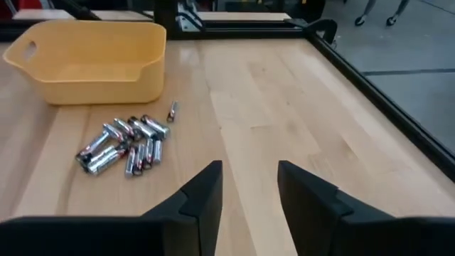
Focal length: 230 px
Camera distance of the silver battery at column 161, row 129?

~31.8 cm

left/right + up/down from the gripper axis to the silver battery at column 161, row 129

Left 10.3 cm, down 5.4 cm

